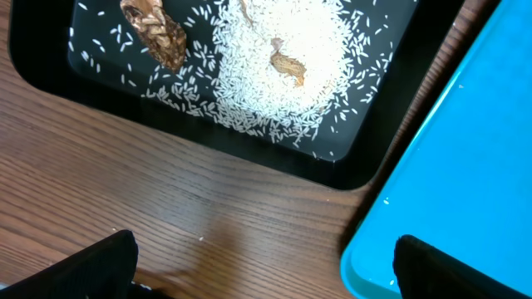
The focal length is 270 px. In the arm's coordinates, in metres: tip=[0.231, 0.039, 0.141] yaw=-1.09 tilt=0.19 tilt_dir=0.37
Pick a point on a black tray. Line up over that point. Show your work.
Black tray: at (41, 17)
Where the gripper would land: (262, 148)
Error right in the image ≈ -0.153 m
Error up in the image ≈ 0.096 m
Image right, in the arm's axes = (cos(yaw), sin(yaw)) = (cos(-1.09), sin(-1.09)) = (0.462, -0.887)
Image up, in the arm's axes = (-sin(yaw), cos(yaw)) = (0.887, 0.462)
Move = error right × image right + error up × image up = -0.153 × (0.462, -0.887) + 0.096 × (0.887, 0.462) = (0.014, 0.180) m
New position = tip + move = (0.231, 0.039) + (0.014, 0.180) = (0.245, 0.219) m
Length of the move = √(0.014² + 0.180²) = 0.181 m
Lined up before moving (within 0.02 m)? 0.181 ≥ 0.02, so no
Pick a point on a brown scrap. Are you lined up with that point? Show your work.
Brown scrap: at (161, 33)
Where the gripper would land: (262, 148)
Error right in the image ≈ -0.071 m
Error up in the image ≈ 0.086 m
Image right, in the arm's axes = (cos(yaw), sin(yaw)) = (cos(-1.09), sin(-1.09)) = (0.462, -0.887)
Image up, in the arm's axes = (-sin(yaw), cos(yaw)) = (0.887, 0.462)
Move = error right × image right + error up × image up = -0.071 × (0.462, -0.887) + 0.086 × (0.887, 0.462) = (0.043, 0.103) m
New position = tip + move = (0.231, 0.039) + (0.043, 0.103) = (0.274, 0.142) m
Length of the move = √(0.043² + 0.103²) = 0.112 m
Lined up (within 0.02 m)? 0.112 ≥ 0.02, so no
